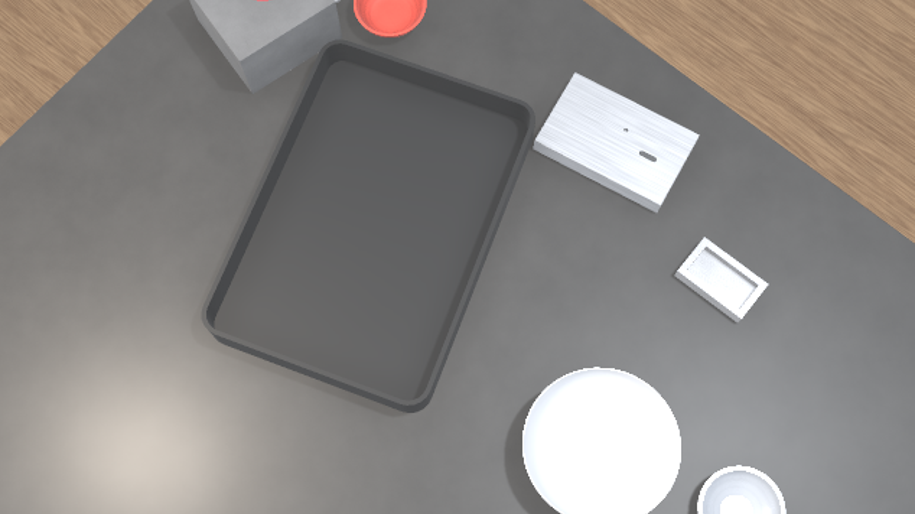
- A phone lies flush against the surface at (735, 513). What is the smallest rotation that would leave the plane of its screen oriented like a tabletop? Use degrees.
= 0
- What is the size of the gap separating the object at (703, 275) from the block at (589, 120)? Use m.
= 0.058
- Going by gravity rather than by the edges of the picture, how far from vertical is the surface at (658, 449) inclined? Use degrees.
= 47
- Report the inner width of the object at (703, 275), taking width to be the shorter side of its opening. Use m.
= 0.035
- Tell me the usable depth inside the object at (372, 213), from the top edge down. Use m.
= 0.039
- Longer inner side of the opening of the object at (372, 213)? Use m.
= 0.352
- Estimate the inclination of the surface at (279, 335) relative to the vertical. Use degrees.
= 90
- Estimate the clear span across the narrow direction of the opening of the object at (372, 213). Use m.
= 0.244
